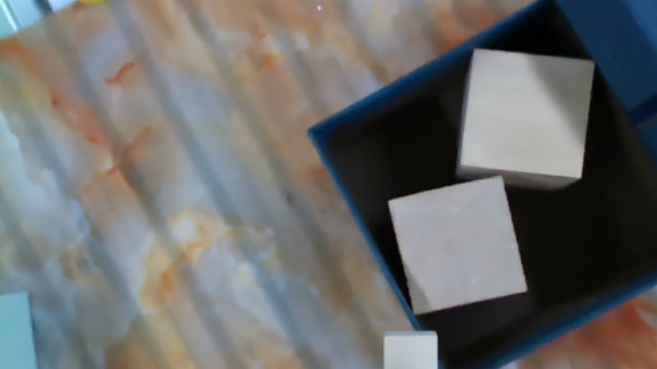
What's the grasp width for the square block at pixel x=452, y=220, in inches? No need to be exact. 2 in
